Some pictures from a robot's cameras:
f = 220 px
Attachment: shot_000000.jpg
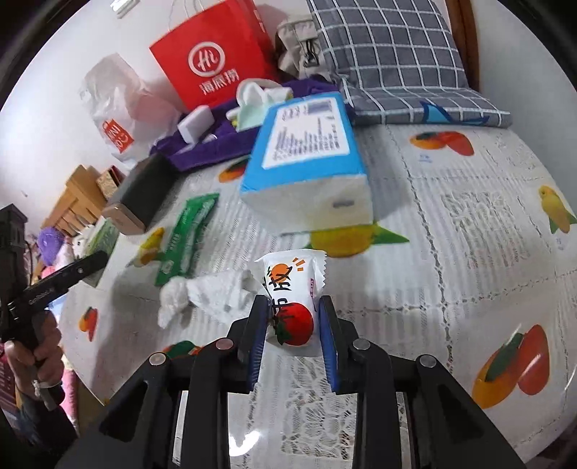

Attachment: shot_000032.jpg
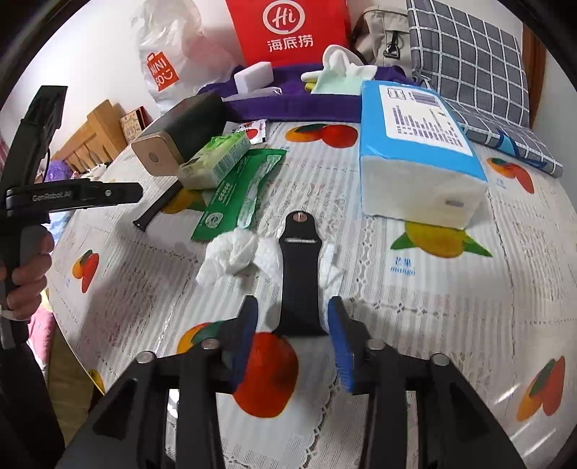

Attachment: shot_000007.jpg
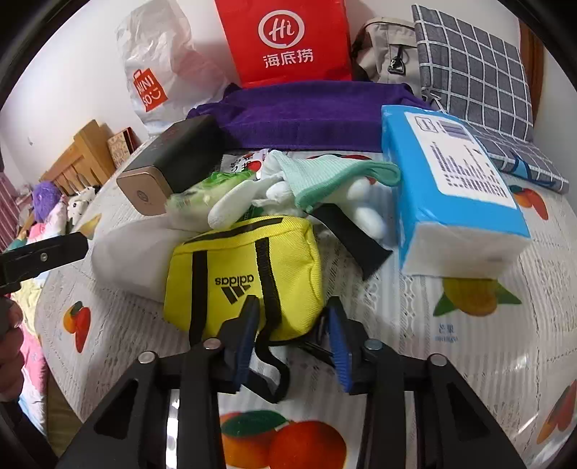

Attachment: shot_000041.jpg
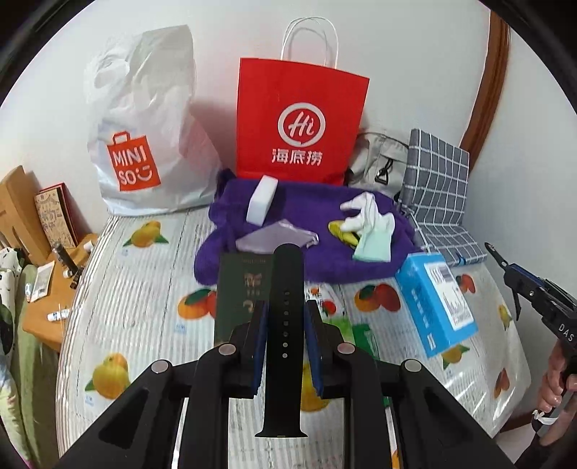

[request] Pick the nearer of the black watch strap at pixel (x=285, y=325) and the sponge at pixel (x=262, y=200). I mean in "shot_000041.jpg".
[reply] the black watch strap
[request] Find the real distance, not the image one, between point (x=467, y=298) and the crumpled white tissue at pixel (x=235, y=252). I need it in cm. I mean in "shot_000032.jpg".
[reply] 15.7 centimetres
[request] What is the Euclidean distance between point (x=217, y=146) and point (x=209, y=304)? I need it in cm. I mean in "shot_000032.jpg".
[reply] 15.8 centimetres
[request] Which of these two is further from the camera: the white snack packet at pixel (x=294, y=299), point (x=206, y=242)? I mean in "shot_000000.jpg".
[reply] point (x=206, y=242)
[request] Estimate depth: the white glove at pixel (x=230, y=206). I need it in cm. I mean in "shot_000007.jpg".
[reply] 13.2 centimetres
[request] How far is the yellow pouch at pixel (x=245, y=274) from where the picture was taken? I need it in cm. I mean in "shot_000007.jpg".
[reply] 12.2 centimetres
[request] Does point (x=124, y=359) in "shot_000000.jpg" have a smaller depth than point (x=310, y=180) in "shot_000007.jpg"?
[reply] no
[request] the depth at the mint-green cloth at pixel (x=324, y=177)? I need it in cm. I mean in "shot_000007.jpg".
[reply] 11.7 centimetres
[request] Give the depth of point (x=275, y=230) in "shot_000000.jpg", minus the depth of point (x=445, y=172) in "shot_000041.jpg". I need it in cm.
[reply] -21.8 centimetres
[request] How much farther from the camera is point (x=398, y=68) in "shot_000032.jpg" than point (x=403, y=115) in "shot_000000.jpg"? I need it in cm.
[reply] 3.4 centimetres
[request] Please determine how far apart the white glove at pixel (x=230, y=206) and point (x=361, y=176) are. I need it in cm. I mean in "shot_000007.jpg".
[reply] 8.0 centimetres
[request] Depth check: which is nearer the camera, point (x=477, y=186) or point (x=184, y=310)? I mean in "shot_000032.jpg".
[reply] point (x=477, y=186)
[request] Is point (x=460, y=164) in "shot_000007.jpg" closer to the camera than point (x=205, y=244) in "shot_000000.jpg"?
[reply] yes
